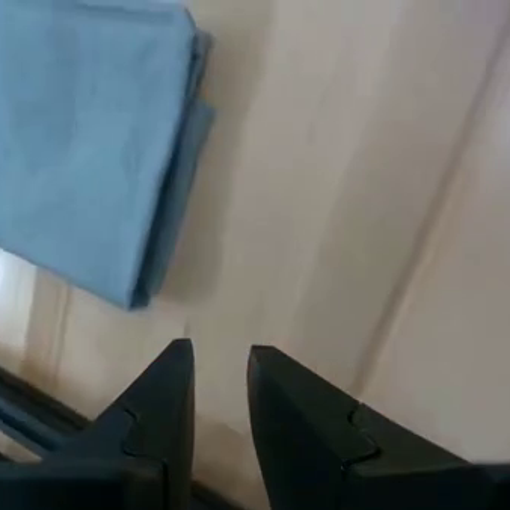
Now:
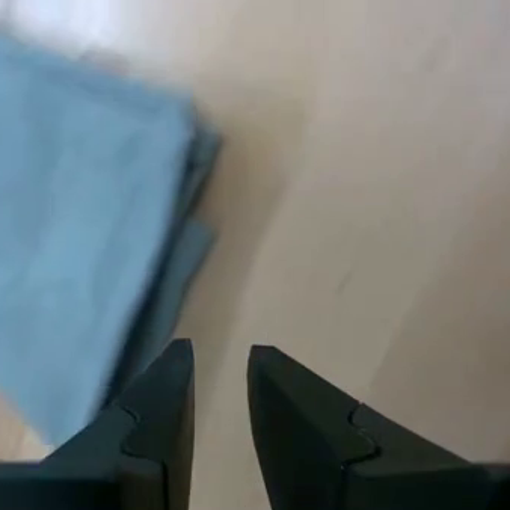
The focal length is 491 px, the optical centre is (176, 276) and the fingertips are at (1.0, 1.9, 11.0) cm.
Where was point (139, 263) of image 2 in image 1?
[159, 148]
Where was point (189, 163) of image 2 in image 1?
[193, 55]
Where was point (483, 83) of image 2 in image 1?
out of view
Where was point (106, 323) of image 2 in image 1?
[136, 208]
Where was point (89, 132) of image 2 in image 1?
[101, 46]
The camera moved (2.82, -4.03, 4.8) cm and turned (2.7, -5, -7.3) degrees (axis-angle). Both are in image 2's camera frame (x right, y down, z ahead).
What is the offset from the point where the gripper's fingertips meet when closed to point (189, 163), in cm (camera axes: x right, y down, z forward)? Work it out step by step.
In image 1: (193, 55)
Lens distortion: small
Without the rotation = (193, 55) rotated by (-2.7, 5, 7.3) degrees = (262, 87)
Shift in y = 87 - 163 = -76 px
Pixels from centre = 87 - 276 = -189 px
Depth = (focal length * move down - pixels from centre * move ahead) / shift = (491 * (-4.03) - (-189) * 4.8) / (-76) = (-1978.73 - (-907.2)) / (-76) = -1071.53 / (-76) = 14.1 cm
Right of the camera = (x - centre x) * depth / focal length = (189 - 176) * 14.1 / 491 = 0.4 cm
Down from the camera = (y - centre y) * depth / focal length = (163 - 276) * 14.1 / 491 = -3.2 cm
From the fingertips = (right, down, depth) - fingertips = (0.4, -3.2, 14.1) - (1.0, 1.9, 11.0) = (-0.6, -5.1, 3.1) cm
Is that point where the fingertips would close? no
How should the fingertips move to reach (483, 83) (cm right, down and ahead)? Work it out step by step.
In image 1: out of view, so can't triangulate
Depth ~ 10.6 cm
Right of the camera = (x - centre x) * depth / focal length = (483 - 176) * 10.6 / 491 = 6.6 cm
Down from the camera = (y - centre y) * depth / focal length = (83 - 276) * 10.6 / 491 = -4.2 cm
From the fingertips = (right, down, depth) - fingertips = (6.6, -4.2, 10.6) - (1.0, 1.9, 11.0) = (5.6, -6.1, -0.4) cm
Is that point where the fingertips would close? no
